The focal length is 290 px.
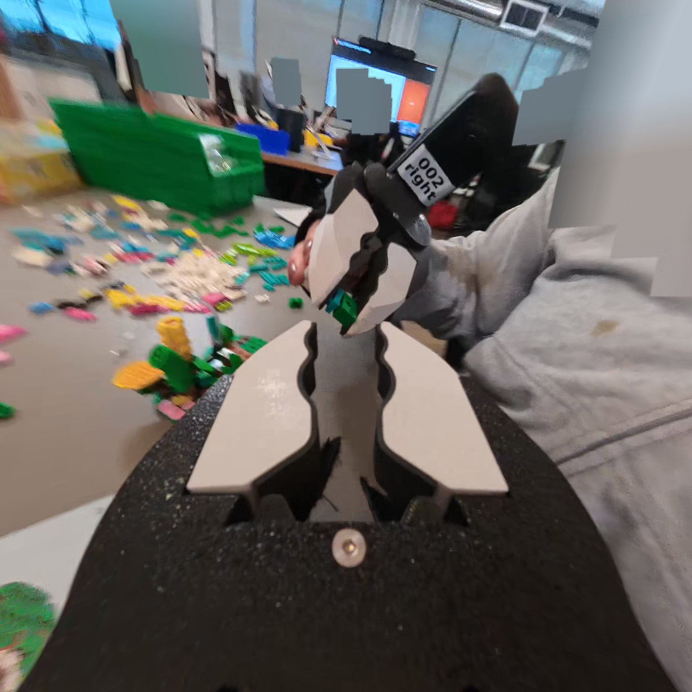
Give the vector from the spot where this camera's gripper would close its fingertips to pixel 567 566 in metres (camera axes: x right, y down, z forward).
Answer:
(0.038, 0.048, -0.093)

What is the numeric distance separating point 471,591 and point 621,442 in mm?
176

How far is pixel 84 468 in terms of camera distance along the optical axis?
0.574 ft

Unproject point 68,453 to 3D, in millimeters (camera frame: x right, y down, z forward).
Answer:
(-172, 67, 180)

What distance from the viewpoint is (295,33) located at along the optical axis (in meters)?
4.585

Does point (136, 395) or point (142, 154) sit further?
point (142, 154)

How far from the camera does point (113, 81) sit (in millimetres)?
3101

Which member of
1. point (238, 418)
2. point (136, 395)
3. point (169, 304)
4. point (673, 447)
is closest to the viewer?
point (238, 418)

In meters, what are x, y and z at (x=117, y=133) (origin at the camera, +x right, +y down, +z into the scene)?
(-0.382, -0.356, 0.486)

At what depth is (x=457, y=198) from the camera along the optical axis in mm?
3747

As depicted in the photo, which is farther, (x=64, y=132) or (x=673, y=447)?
(x=64, y=132)

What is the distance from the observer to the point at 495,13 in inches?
171.80

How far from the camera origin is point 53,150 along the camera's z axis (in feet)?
1.631

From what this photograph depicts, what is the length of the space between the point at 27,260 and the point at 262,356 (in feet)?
1.322

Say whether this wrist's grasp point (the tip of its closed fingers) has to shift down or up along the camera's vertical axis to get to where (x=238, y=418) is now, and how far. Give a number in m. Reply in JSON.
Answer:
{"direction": "down", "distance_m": 0.029}

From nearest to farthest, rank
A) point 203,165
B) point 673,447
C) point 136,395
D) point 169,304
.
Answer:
point 673,447 < point 136,395 < point 169,304 < point 203,165

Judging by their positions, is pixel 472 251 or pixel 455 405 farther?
pixel 472 251

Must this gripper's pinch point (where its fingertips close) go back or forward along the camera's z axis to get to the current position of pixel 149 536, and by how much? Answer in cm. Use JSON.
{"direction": "back", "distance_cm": 9.0}

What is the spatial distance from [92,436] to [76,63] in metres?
5.788

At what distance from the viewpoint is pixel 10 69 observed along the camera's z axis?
2832 mm

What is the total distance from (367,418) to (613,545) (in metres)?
0.163

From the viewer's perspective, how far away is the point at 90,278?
328 mm

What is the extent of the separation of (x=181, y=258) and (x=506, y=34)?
698.9cm

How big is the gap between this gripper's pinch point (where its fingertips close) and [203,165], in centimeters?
51.0

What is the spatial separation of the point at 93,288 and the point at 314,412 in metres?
0.363

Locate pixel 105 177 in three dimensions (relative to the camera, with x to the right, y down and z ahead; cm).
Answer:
(-45.1, -31.5, 54.4)

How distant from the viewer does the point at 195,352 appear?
0.882ft
